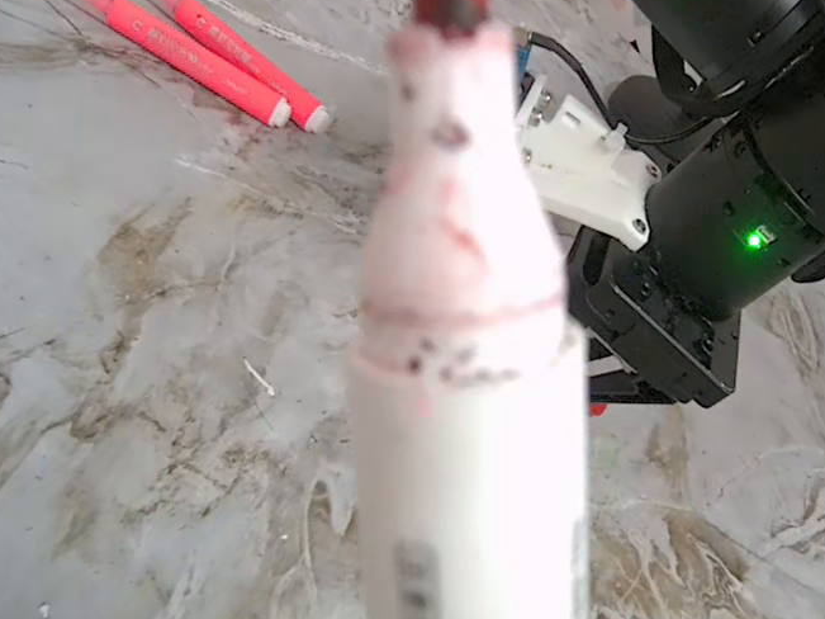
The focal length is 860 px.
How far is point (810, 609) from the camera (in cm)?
39.7
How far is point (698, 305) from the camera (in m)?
0.323
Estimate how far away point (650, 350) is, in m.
0.314
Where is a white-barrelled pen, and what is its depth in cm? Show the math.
Position in the image: (507, 568)
Edges: (355, 452), (584, 444)
Span in pixels = √((584 - 355)² + (452 - 444)²) = 229 px
Physical span ≈ 1.4 cm
Depth = focal length × physical span / span in pixels = 860 × 1.4 / 229 = 5.3 cm
